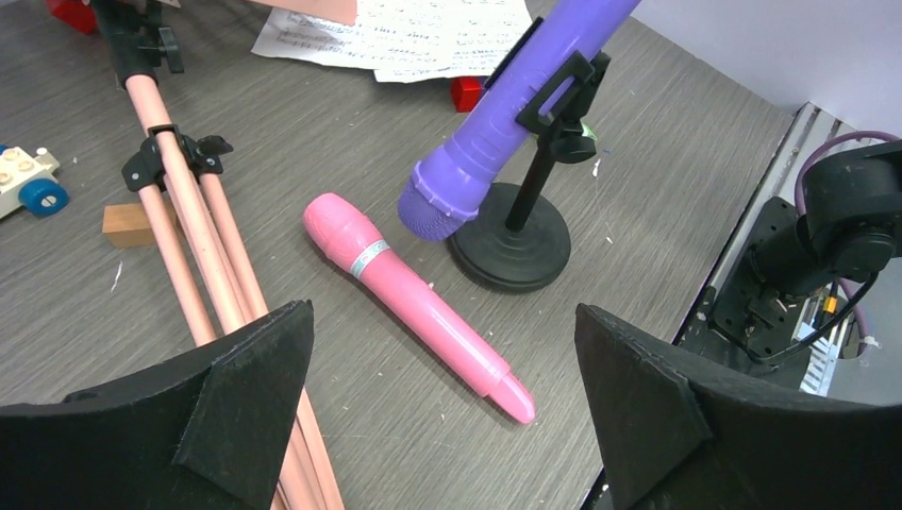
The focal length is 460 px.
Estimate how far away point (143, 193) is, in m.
0.32
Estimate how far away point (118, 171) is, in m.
0.39
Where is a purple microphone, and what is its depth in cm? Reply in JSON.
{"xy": [446, 190], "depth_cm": 30.1}
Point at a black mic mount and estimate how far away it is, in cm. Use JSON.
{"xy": [508, 247], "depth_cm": 39.4}
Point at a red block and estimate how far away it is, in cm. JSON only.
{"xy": [465, 85], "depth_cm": 46.6}
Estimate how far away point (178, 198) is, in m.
0.29
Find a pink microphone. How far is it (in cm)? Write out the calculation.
Pixel: (343, 231)
Opposite edges: (312, 202), (530, 420)
Size in the image = √((530 − 312)² + (420 − 202)²) = 308 px
Physical size ≈ 23.3 cm
Distance = focal length × physical size / size in the image = 460 × 23.3 / 308 = 34.8 cm
